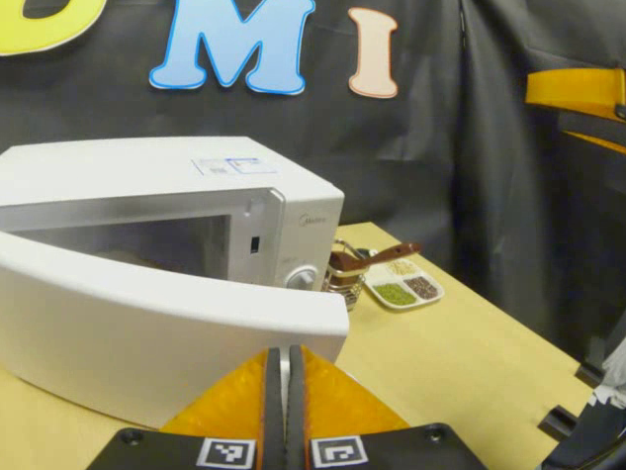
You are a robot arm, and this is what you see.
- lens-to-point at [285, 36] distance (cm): 60
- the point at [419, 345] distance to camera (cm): 51
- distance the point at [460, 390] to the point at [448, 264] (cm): 74
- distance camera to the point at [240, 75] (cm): 61
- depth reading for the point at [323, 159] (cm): 82
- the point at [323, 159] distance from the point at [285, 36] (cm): 38
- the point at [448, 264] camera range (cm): 109
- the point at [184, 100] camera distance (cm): 57
